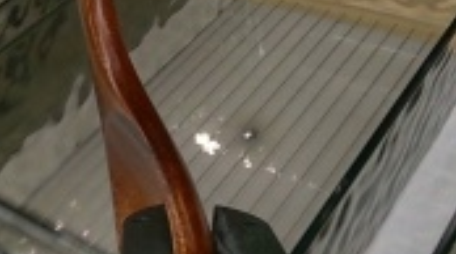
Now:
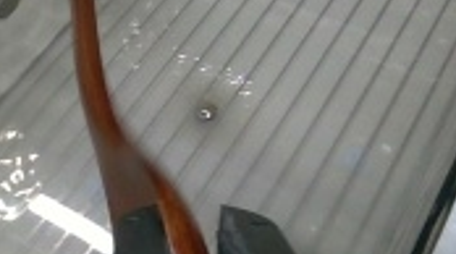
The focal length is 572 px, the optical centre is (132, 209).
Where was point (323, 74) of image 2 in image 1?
[340, 108]
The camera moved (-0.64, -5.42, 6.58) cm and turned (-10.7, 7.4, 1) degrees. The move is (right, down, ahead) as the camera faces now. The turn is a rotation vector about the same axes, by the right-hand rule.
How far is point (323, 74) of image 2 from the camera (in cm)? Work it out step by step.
In image 1: (340, 108)
Lens distortion: small
With the camera's turn undone = (340, 108) rotated by (10.7, -7.4, -1) degrees = (265, -4)
Disparity in y = -4 - 74 = -78 px
Pixels from centre = -4 - 209 = -213 px
Depth = (focal length × move down - pixels from centre × move ahead) / disparity = (572 × (-5.42) - (-213) × 6.58) / (-78) = (-3100.24 - (-1401.54)) / (-78) = -1698.7 / (-78) = 21.8 cm
